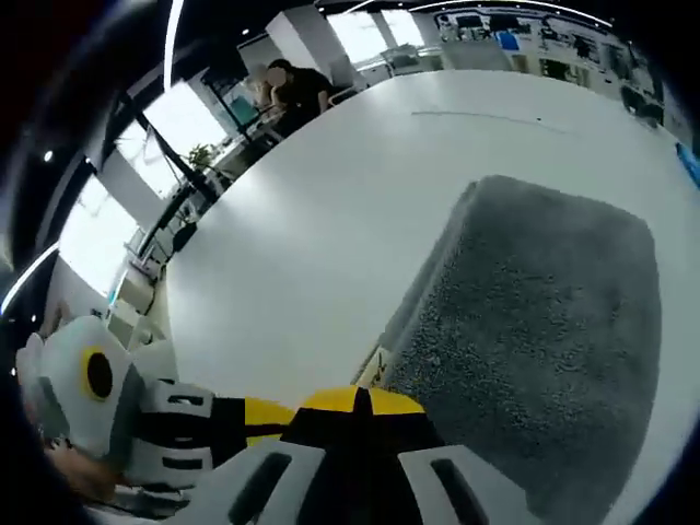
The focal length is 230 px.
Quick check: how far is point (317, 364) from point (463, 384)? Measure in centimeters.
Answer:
I'd say 9.7 cm.
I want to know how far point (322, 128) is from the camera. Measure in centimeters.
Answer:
53.1 cm or so.
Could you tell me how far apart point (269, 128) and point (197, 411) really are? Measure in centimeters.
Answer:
About 213.5 cm.
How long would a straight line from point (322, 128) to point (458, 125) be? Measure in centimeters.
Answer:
approx 40.3 cm
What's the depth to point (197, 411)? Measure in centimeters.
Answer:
Depth: 9.9 cm.
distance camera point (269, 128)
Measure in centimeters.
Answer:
Point (269, 128) sits about 159.5 cm away.
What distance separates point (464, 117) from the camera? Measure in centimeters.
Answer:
The depth is 27.9 cm.
